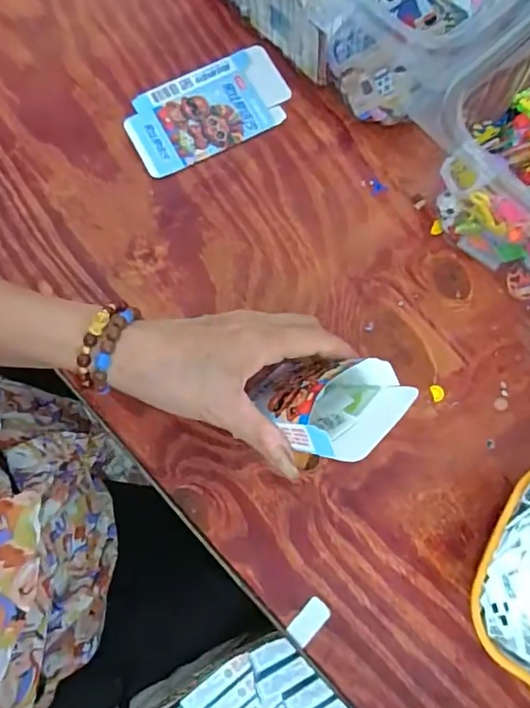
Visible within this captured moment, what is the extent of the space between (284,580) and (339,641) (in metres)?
0.056

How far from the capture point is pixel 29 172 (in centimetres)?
45.7

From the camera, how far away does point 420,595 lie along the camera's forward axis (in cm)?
38.3

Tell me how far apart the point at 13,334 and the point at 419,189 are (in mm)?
348

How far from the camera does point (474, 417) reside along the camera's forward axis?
41.4cm

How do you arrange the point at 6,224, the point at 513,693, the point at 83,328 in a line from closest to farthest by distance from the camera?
the point at 83,328 < the point at 513,693 < the point at 6,224

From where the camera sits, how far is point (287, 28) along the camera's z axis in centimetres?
46.2

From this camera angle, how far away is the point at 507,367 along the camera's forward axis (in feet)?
1.397

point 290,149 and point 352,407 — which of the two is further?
point 290,149

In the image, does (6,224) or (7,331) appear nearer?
(7,331)

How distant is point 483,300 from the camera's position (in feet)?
1.442

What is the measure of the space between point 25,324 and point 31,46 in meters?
0.342

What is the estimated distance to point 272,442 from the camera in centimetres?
31.6

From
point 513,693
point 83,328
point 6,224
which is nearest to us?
point 83,328

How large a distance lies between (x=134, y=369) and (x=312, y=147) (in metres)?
0.278

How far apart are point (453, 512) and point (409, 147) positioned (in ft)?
1.025

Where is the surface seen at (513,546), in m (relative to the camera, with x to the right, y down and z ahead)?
(0.161, 0.125, 0.344)

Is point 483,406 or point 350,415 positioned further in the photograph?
point 483,406

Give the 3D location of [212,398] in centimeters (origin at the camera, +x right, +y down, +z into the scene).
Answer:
(-3.1, 2.6, 31.3)

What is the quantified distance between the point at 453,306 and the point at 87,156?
33.9cm

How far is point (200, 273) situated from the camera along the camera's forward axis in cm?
44.4

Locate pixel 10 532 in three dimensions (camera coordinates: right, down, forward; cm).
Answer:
(-12.7, 8.9, 26.6)

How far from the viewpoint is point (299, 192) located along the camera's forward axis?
1.526 feet
